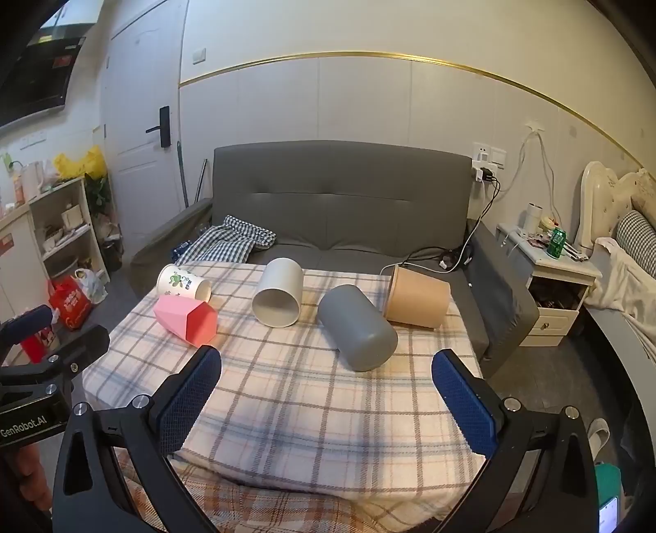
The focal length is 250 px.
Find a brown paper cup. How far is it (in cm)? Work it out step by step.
Position in the image: (418, 301)
Edges: (410, 325), (425, 275)
Size in pixels = sqrt((425 - 410)^2 + (325 - 275)^2) = 52 px
Physical size ≈ 7.6 cm
Depth = focal length * physical size / size in pixels = 250 * 7.6 / 52 = 36.5 cm
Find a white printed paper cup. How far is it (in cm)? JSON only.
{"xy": [183, 282], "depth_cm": 36.6}
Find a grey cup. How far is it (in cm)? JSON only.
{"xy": [357, 328], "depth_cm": 28.7}
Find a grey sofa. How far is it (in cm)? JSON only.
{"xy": [340, 196], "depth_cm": 99.0}
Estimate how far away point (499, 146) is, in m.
0.833
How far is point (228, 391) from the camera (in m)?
0.264
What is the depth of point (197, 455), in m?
0.186
